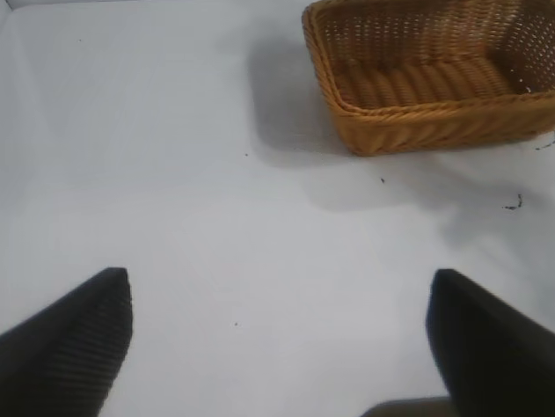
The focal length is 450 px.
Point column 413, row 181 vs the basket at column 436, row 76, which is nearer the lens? Closer: point column 413, row 181
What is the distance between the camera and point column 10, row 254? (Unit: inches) Somewhere near 17.1 inches.
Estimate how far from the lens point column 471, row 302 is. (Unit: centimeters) That's 10.2 centimeters.
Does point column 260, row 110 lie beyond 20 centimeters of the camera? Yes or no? Yes.
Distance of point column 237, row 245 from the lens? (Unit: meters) Depth: 0.423 meters.
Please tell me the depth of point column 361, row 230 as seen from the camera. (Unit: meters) I'd say 0.427 meters.
